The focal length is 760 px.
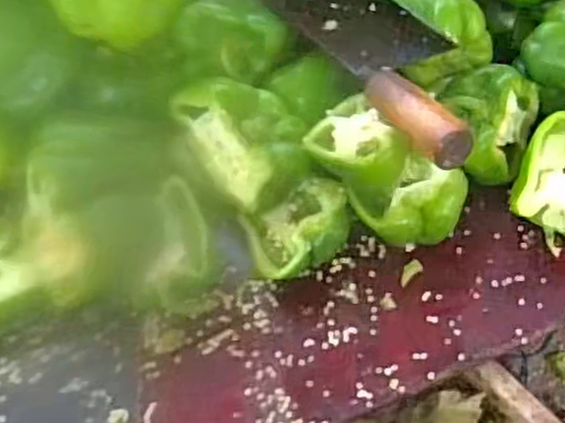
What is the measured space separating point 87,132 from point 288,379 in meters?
0.238

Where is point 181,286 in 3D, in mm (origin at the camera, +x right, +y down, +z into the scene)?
(-64, 52, 567)

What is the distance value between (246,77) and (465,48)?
0.564 feet

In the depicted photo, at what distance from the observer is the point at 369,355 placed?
1.809 feet

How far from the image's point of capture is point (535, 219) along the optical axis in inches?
21.34

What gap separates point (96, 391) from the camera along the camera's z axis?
57.7cm

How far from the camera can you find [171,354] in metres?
0.584

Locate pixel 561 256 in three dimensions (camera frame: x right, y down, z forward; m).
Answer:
(0.217, 0.036, 0.565)

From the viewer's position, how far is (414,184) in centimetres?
56.0

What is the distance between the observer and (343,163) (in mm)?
522

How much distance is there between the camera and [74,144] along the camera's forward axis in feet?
2.003

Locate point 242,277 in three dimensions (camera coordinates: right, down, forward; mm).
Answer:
(-25, 50, 606)

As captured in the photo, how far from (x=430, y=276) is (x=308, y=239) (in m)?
0.096

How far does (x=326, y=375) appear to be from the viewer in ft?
1.811

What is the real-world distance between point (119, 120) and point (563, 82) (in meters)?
0.348

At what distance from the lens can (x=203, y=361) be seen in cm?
57.7
